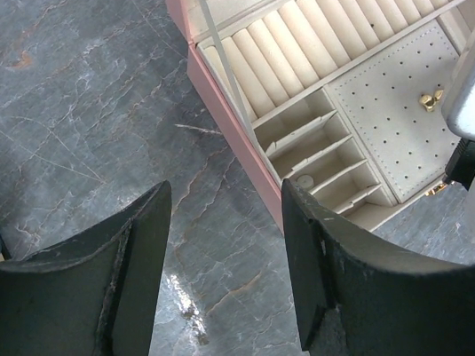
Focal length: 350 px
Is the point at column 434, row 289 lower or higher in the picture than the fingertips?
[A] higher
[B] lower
B
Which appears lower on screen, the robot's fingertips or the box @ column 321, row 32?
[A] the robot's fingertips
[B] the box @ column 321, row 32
A
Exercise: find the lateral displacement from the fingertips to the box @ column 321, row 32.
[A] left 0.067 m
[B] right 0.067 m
B
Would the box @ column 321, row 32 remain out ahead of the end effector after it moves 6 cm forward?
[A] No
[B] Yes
B
